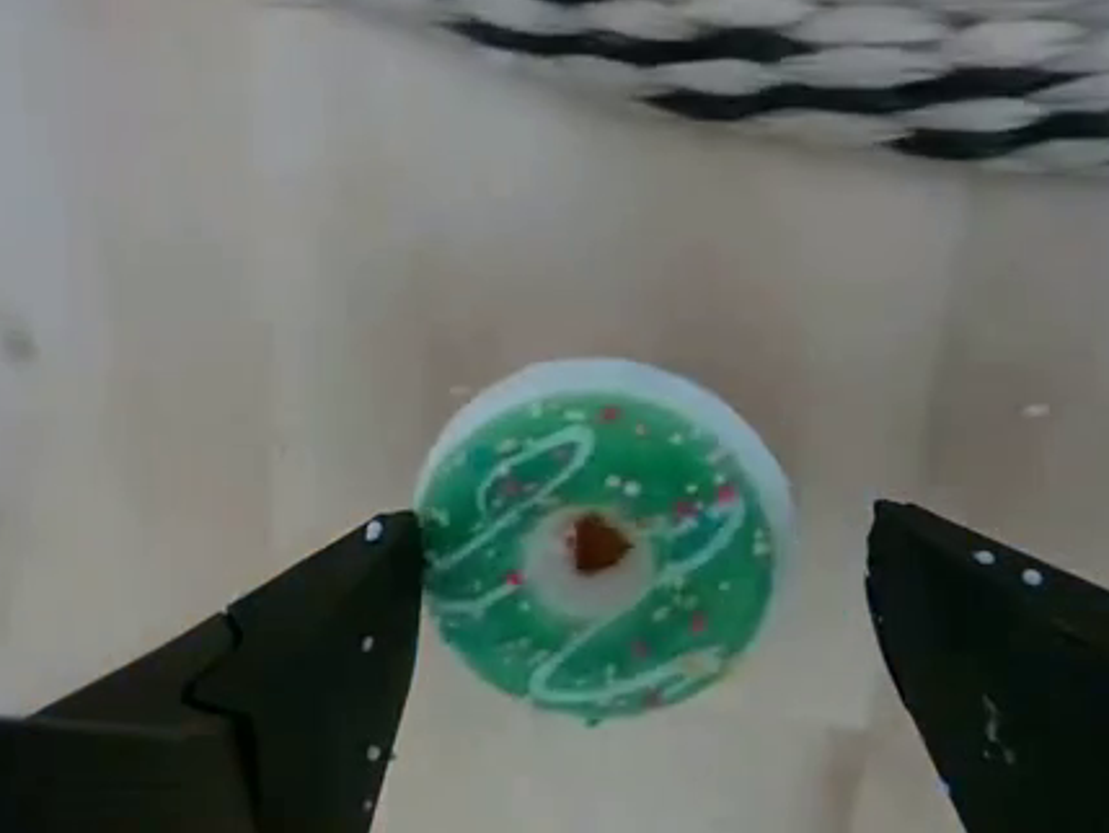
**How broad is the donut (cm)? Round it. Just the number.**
5

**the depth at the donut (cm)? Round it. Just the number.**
10

